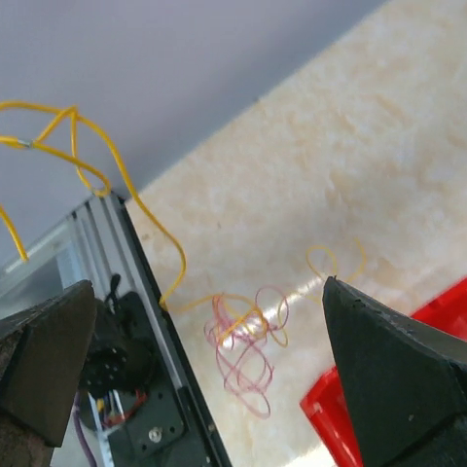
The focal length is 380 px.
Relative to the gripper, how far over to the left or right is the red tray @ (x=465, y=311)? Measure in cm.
19.9 centimeters right.
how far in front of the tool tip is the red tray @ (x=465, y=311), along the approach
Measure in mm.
Around 66 millimeters.
